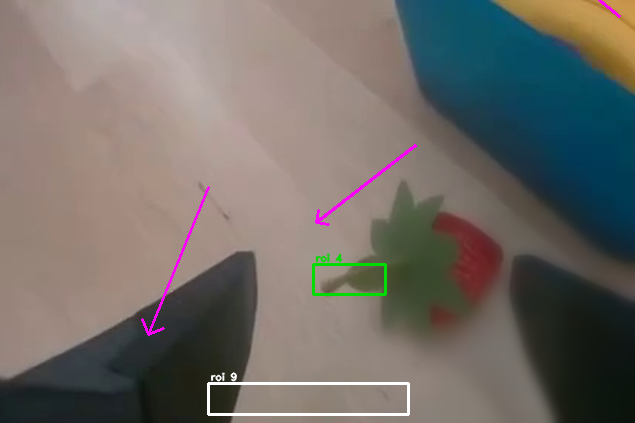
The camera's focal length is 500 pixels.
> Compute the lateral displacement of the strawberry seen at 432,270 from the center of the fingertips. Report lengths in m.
Right 0.013 m.
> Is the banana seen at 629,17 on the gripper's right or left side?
Right.
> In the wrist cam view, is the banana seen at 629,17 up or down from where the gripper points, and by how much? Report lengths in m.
Up 0.054 m.
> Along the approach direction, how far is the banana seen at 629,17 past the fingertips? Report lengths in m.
Approximately 0.063 m.
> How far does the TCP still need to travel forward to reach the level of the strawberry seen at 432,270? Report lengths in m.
Approximately 0.022 m.
